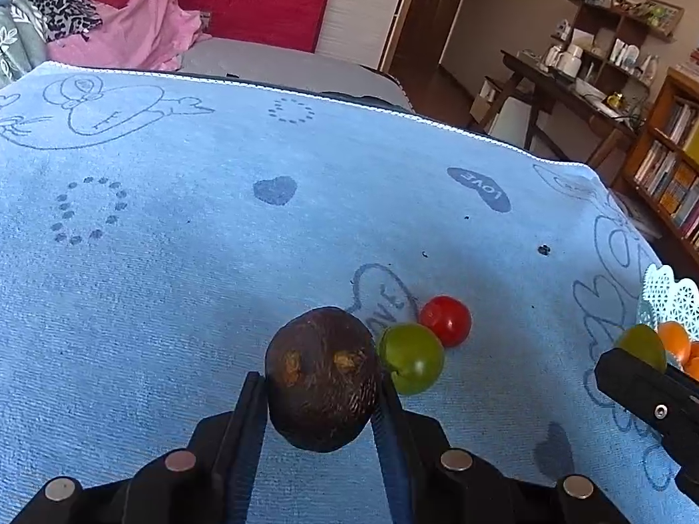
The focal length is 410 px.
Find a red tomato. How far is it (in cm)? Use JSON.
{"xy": [442, 315], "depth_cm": 21.0}
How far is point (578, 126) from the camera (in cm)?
206.5
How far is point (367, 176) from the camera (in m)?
0.334
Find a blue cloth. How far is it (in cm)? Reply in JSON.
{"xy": [76, 275], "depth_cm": 18.8}
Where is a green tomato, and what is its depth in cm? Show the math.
Pixel: (409, 351)
Endpoints: (397, 324), (429, 387)
Size in the image = sqrt((429 - 397)**2 + (387 - 324)**2) = 71 px
True size ~ 3.3 cm
Distance from the camera = focal length * true size / size in the image = 410 * 3.3 / 71 = 19.1 cm
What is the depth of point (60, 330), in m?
0.165
